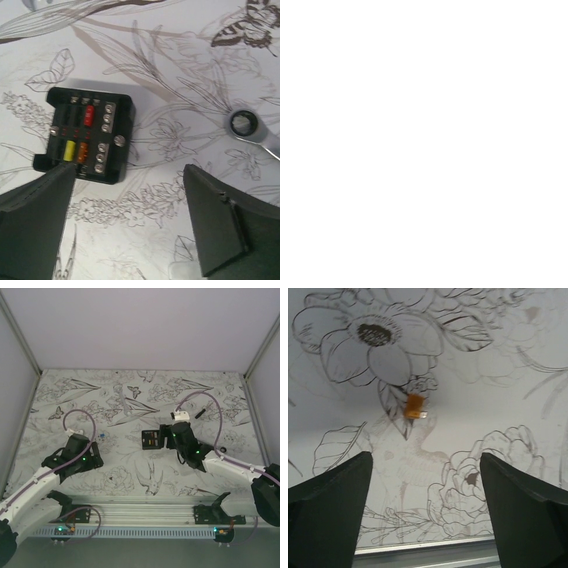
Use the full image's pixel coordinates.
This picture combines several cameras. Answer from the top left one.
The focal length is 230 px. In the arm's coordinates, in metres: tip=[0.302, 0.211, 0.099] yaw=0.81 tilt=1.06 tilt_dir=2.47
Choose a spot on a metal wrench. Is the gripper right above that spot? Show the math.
Metal wrench: at (270, 143)
Spot straight below the gripper: (140, 174)
Gap right in the picture ≈ 0.126 m
Gap up in the picture ≈ 0.027 m
Picture right, in the arm's axes = (cos(yaw), sin(yaw)) = (cos(0.81), sin(0.81)) = (0.689, 0.724)
Picture up, in the arm's axes = (-sin(yaw), cos(yaw)) = (-0.724, 0.689)
Move = gap right · picture right + gap up · picture up = 0.126 · (0.689, 0.724) + 0.027 · (-0.724, 0.689) = (0.067, 0.110) m
New position = tip + move = (0.302, 0.211) + (0.067, 0.110) = (0.369, 0.321) m
Length of the move = √(0.067² + 0.110²) = 0.129 m
Lined up (within 0.02 m)? 0.129 ≥ 0.02, so no
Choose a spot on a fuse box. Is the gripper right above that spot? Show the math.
Fuse box: at (87, 134)
Spot straight below the gripper: (140, 174)
Gap right in the picture ≈ -0.049 m
Gap up in the picture ≈ 0.037 m
Picture right, in the arm's axes = (cos(yaw), sin(yaw)) = (cos(0.81), sin(0.81)) = (0.689, 0.724)
Picture up, in the arm's axes = (-sin(yaw), cos(yaw)) = (-0.724, 0.689)
Move = gap right · picture right + gap up · picture up = -0.049 · (0.689, 0.724) + 0.037 · (-0.724, 0.689) = (-0.061, -0.010) m
New position = tip + move = (0.302, 0.211) + (-0.061, -0.010) = (0.241, 0.201) m
Length of the move = √((-0.061)² + (-0.010)²) = 0.062 m
Lined up (within 0.02 m)? 0.062 ≥ 0.02, so no
